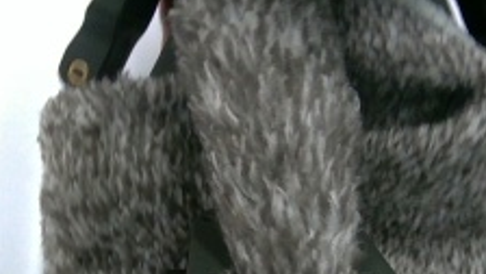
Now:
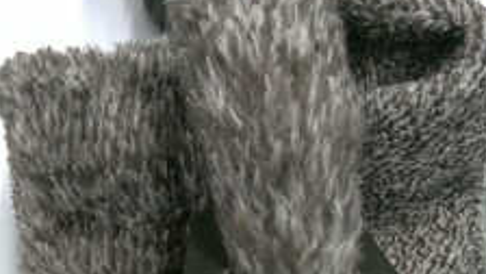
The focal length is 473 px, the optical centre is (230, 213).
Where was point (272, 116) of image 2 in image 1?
moved
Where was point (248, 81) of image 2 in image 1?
moved
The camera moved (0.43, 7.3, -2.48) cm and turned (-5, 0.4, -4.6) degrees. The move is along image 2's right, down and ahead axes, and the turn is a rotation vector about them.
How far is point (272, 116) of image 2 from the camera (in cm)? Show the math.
Same point in image 1: it moved, so can't triangulate
Depth ≈ 7.5 cm
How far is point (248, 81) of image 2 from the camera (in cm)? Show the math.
Same point in image 1: it moved, so can't triangulate
Depth ≈ 7.6 cm
